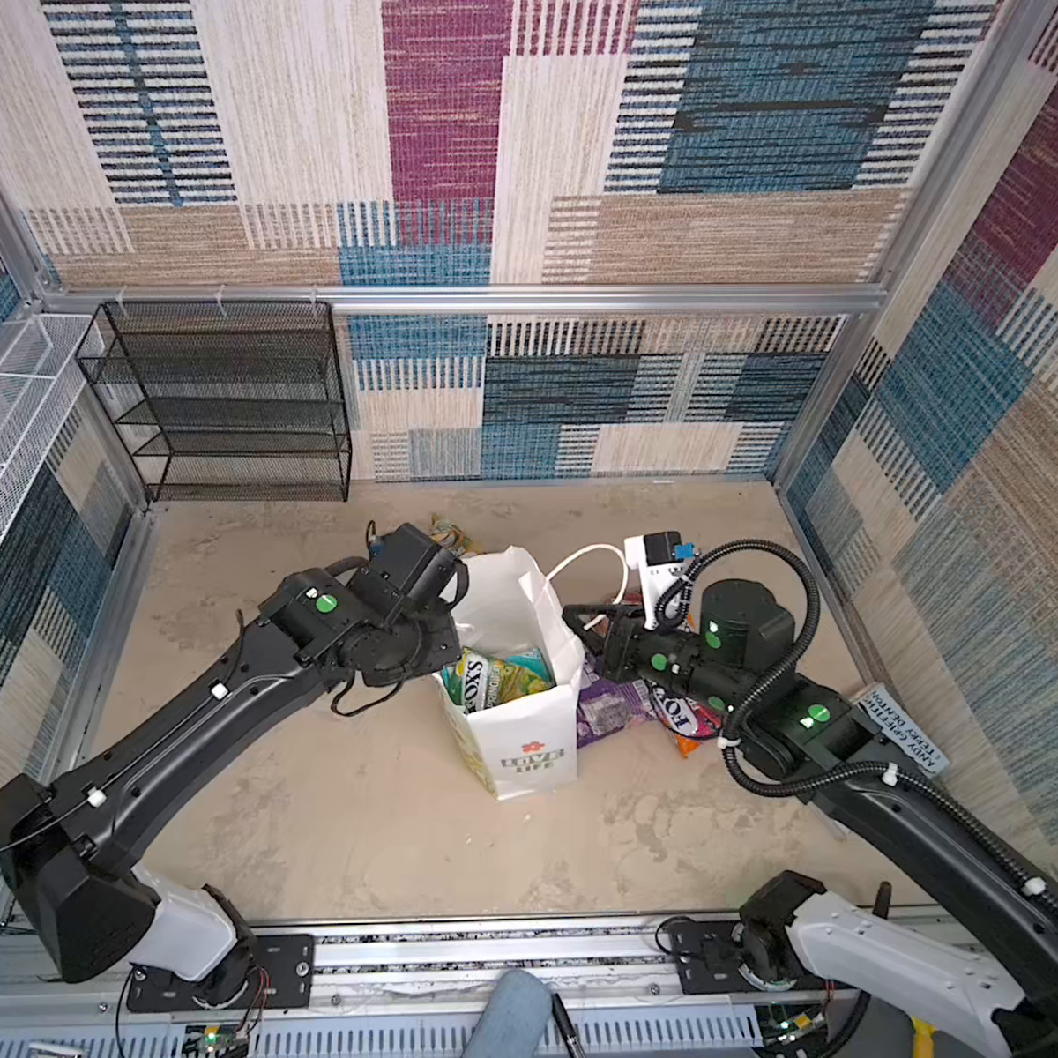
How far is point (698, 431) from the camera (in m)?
1.22
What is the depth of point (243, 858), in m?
0.83
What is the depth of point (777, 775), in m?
0.53
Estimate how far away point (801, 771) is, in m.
0.53
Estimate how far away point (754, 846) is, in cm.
83.9
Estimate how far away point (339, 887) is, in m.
0.81
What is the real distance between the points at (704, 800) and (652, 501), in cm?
54.9
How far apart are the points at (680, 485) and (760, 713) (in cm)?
76.8
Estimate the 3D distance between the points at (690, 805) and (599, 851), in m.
0.14
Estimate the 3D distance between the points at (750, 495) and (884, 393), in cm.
29.1
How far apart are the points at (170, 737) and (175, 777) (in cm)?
2.5
